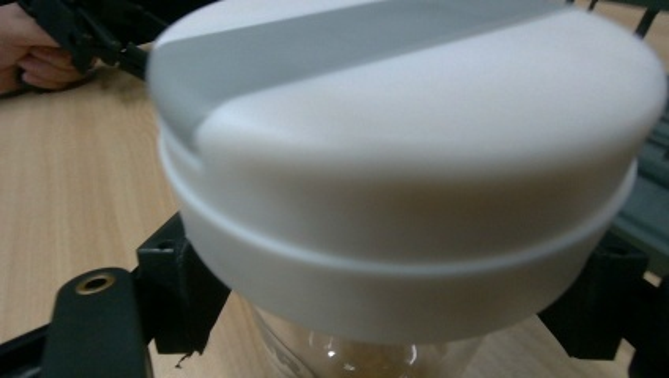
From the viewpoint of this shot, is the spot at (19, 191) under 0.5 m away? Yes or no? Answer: yes
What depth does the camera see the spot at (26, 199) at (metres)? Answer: That's 0.22 m.
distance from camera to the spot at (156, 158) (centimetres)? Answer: About 24 cm.
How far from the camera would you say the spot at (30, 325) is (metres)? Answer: That's 0.15 m.
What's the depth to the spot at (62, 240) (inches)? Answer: 7 in or so.
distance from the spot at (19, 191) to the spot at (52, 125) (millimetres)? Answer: I'd say 88 mm.
